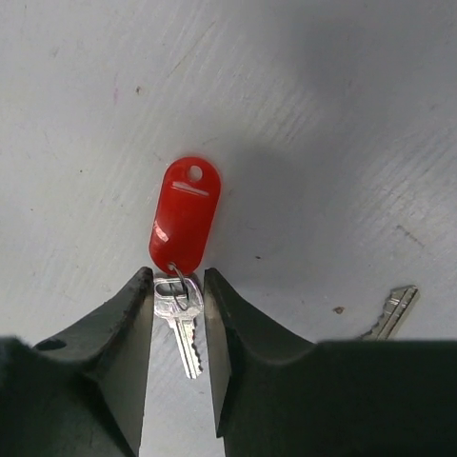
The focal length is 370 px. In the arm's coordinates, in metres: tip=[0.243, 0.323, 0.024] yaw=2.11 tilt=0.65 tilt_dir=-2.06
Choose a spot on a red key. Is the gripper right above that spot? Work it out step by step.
Red key: pixel (190, 190)
Where the gripper would land: (178, 275)
Gap right in the picture ≈ 0.004 m
Gap up in the picture ≈ 0.035 m
Picture right, in the arm's axes = (cos(yaw), sin(yaw)) = (cos(2.11), sin(2.11)) = (-0.513, 0.858)
Picture up, in the arm's axes = (-sin(yaw), cos(yaw)) = (-0.858, -0.513)
Move = gap right × picture right + gap up × picture up = 0.004 × (-0.513, 0.858) + 0.035 × (-0.858, -0.513) = (-0.032, -0.015) m
Target = tip + move = (0.243, 0.323) + (-0.032, -0.015) = (0.211, 0.308) m
Length of the move = √((-0.032)² + (-0.015)²) = 0.035 m
Lined up (within 0.02 m)? 0.035 ≥ 0.02, so no
